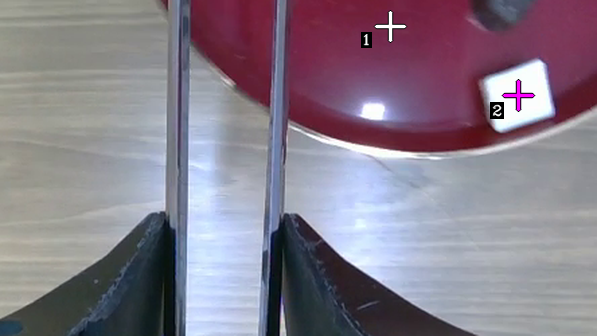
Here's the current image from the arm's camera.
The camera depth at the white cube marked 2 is 9.9 inches.
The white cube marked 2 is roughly 1.2 inches across.
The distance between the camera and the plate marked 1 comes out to 10.4 inches.
